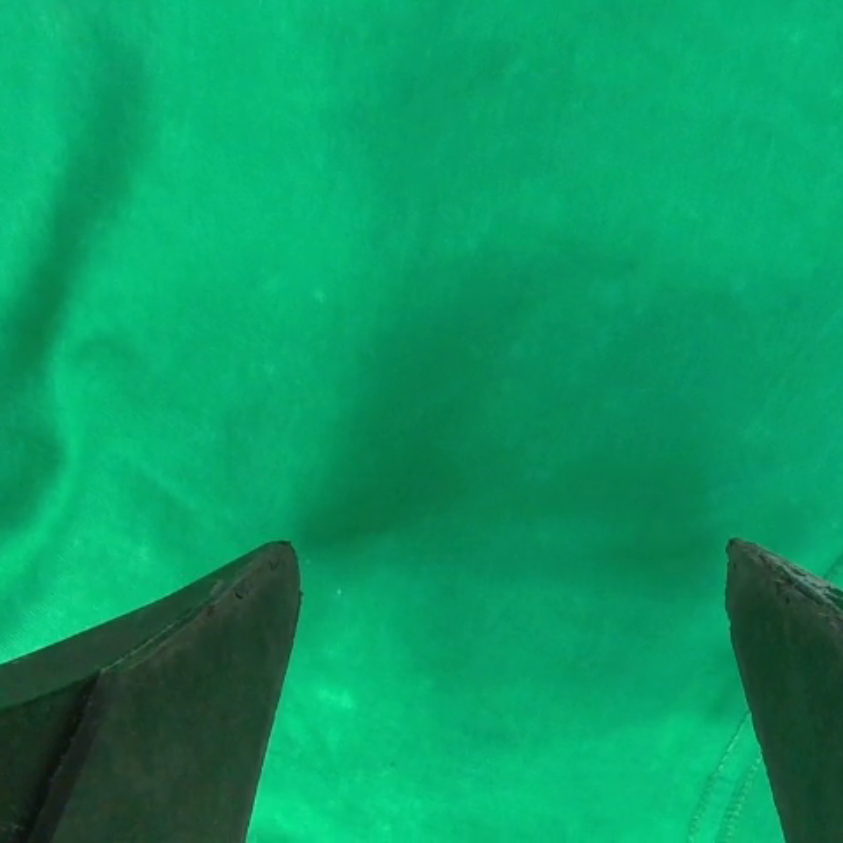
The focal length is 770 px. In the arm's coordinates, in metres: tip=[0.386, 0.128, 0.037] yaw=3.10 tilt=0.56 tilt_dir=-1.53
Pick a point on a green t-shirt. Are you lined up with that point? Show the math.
Green t-shirt: pixel (504, 297)
Spot straight below the gripper: (514, 550)
Gap right in the picture ≈ -0.002 m
Gap up in the picture ≈ 0.051 m
Picture right, in the arm's axes = (cos(yaw), sin(yaw)) = (cos(3.10), sin(3.10)) = (-0.999, 0.042)
Picture up, in the arm's axes = (-sin(yaw), cos(yaw)) = (-0.042, -0.999)
Move = gap right × picture right + gap up × picture up = -0.002 × (-0.999, 0.042) + 0.051 × (-0.042, -0.999) = (0.000, -0.051) m
Target = tip + move = (0.386, 0.128) + (0.000, -0.051) = (0.386, 0.077) m
Distance to move = √(0.000² + (-0.051)²) = 0.051 m
Lined up (within 0.02 m)? 0.051 ≥ 0.02, so no
